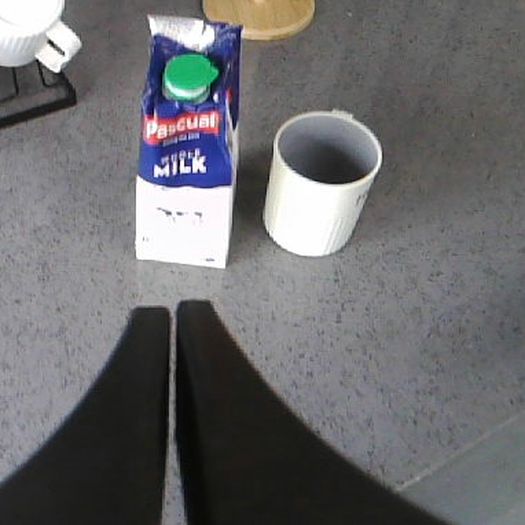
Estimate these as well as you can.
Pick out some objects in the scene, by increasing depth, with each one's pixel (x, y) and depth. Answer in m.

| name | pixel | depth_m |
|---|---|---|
| milk carton | [186, 179] | 0.473 |
| white cup | [325, 165] | 0.585 |

